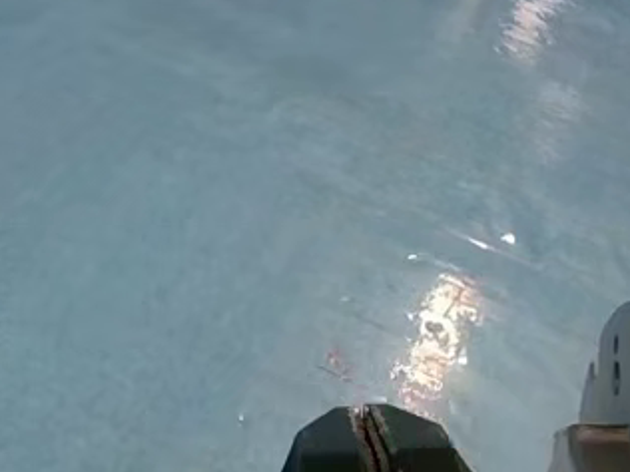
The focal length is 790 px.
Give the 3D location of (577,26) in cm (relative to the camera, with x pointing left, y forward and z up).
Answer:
(-14.0, 44.0, 11.1)

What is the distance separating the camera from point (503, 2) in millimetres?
439

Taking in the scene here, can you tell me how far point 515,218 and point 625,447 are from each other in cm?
20.1

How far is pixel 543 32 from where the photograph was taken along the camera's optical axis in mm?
426

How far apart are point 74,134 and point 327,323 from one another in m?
0.12

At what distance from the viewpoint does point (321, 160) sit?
0.30 m

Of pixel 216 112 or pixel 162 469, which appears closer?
pixel 162 469

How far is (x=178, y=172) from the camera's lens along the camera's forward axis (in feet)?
0.92

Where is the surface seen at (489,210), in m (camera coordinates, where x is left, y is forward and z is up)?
(-0.066, 0.305, 0.009)

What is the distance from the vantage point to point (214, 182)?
0.920 ft

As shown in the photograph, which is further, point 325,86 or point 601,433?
point 325,86

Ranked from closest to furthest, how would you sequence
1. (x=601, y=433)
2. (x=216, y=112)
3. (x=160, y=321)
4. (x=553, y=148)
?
(x=601, y=433)
(x=160, y=321)
(x=216, y=112)
(x=553, y=148)

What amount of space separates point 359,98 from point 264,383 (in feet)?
0.52

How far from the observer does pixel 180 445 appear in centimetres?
19.9

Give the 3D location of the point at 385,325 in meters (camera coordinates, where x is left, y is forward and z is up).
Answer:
(-0.022, 0.249, -0.029)

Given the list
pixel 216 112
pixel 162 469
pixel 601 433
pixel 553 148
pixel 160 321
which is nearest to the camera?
pixel 601 433

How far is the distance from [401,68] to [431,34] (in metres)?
0.04

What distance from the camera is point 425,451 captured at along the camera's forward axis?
0.08 m

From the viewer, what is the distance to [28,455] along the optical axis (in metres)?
0.19

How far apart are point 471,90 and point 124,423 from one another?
0.767 ft

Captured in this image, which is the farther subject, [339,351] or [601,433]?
[339,351]

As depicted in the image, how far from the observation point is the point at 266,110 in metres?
0.32

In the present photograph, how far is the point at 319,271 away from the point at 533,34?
22.7 centimetres
